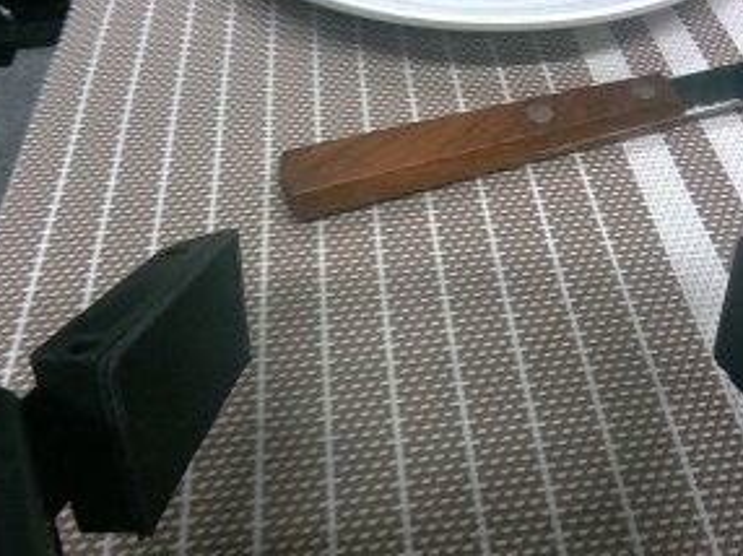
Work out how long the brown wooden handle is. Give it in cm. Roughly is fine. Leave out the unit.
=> 10
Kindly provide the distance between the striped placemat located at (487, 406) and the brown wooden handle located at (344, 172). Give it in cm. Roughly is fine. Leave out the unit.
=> 6
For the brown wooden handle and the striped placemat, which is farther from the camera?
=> brown wooden handle
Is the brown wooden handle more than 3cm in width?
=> No.
